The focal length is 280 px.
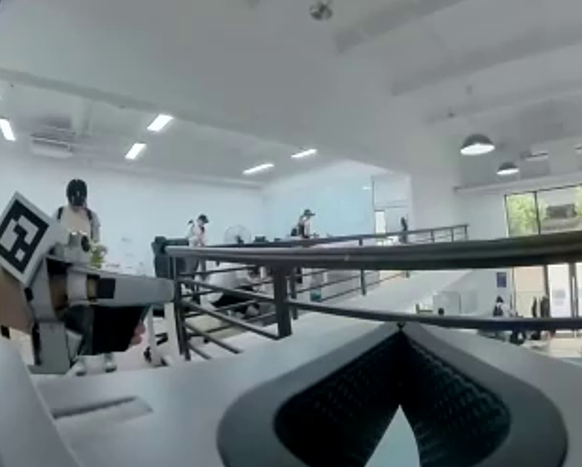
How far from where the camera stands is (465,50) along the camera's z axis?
9.189 ft

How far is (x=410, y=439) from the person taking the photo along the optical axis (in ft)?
1.198

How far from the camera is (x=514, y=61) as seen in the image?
2.572 m

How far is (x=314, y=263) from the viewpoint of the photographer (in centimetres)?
110.3

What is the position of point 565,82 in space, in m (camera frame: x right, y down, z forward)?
(3.967, -2.251, 2.500)

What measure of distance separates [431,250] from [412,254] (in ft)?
0.201

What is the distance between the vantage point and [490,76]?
305.4cm

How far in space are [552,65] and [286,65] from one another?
378.8 cm

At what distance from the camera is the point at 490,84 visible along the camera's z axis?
3.221 m

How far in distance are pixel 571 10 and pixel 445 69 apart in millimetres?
1909

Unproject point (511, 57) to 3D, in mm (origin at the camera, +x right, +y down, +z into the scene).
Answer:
(2722, -2316, 2481)

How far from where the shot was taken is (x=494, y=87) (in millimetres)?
3273

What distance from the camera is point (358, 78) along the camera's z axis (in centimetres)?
368.8

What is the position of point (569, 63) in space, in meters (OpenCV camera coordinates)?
(3.710, -2.367, 2.193)

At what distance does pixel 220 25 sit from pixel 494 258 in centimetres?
339.4

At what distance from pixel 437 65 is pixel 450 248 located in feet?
12.634

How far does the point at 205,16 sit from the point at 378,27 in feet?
6.379

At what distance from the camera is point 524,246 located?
1.727ft
